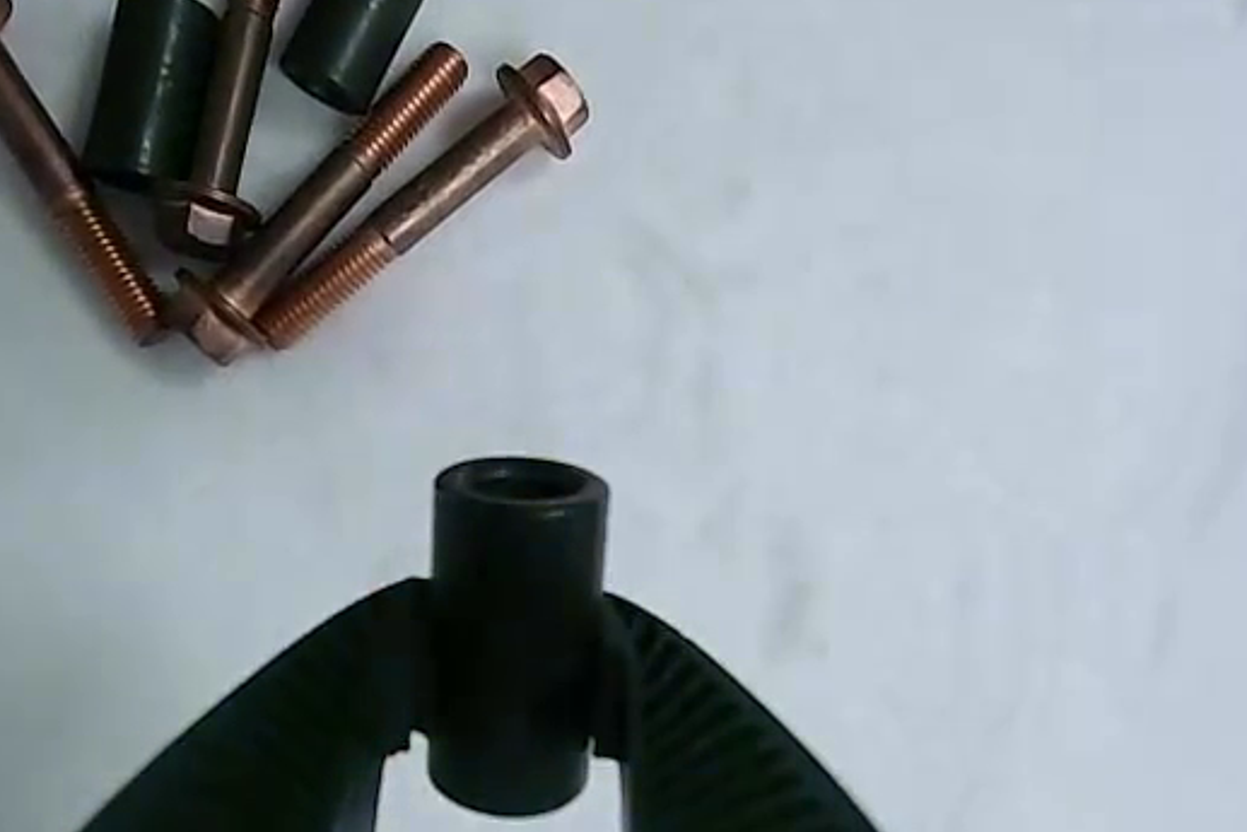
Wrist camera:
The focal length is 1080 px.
Q1. need width of the black sleeve at (514, 584)
(Unit: centimeters)
A1. 2.2 cm

Q2. Length of the black sleeve at (514, 584)? (Unit: centimeters)
A2. 4.4 cm

Q3. hey which is further back, the black sleeve at (514, 584) or the bolts at (358, 189)
A3. The bolts

